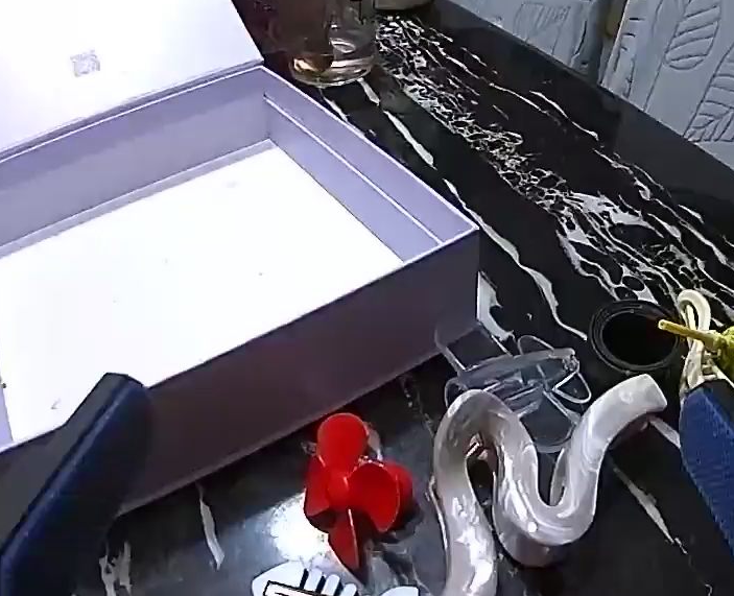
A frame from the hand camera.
Say how much deeper the table located at column 621, row 155 sits than the red clip located at column 355, row 489. Give it in cm. Number only. 17.9
I need to know: is the pearl clip located at column 517, row 477 over 9.3 centimeters from the camera? True or false? true
how much further back is the point at column 470, row 17 compared to the point at column 273, row 186
Give it in cm. Number only. 20.3
Has the box located at column 194, row 247 got more than 70 centimeters of space between it and the camera? True or false? false
Tell me if the point at column 178, row 486 is nearer to the camera than 45 centimeters. True or false? true
depth from camera for the point at column 111, row 137
Give it in cm. Number only. 36.5
Is the point at column 286, row 472 nearer than 17 centimeters to the camera or not? True or false? false
Does the point at column 395, row 14 appear closer to the camera than the point at column 339, row 78 in this picture? True or false? false
